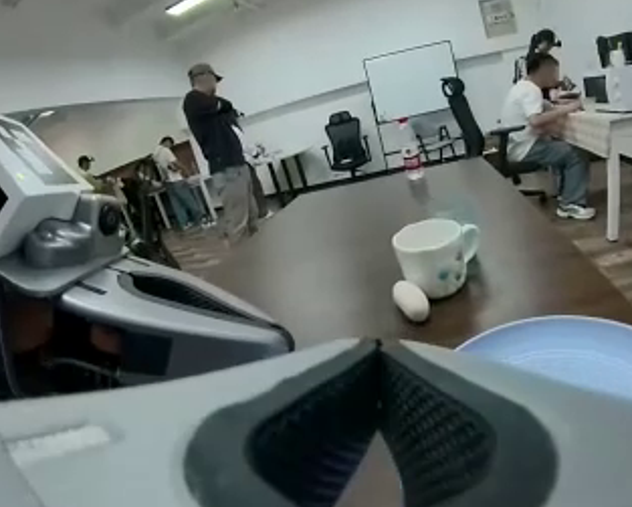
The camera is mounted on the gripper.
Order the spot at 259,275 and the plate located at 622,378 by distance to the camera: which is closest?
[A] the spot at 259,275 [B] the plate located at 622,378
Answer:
[B]
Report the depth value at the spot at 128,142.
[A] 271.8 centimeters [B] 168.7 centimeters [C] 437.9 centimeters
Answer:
[C]
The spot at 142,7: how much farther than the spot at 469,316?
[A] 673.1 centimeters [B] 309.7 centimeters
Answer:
[B]
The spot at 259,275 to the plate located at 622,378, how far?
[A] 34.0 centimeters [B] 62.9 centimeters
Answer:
[B]
